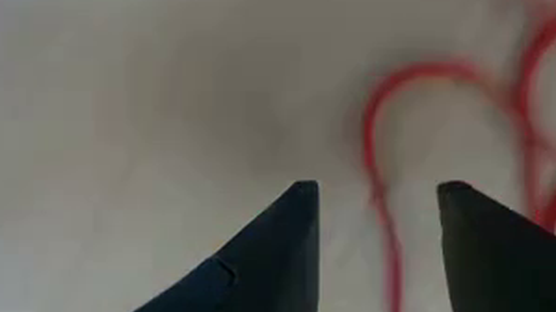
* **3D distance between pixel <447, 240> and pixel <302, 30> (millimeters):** 44
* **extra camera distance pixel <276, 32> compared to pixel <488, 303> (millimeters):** 23
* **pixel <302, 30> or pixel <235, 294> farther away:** pixel <302, 30>
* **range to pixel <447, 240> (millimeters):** 102
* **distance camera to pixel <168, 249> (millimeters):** 123
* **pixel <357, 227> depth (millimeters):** 122
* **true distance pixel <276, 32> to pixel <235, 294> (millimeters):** 54
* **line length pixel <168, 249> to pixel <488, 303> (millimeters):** 65
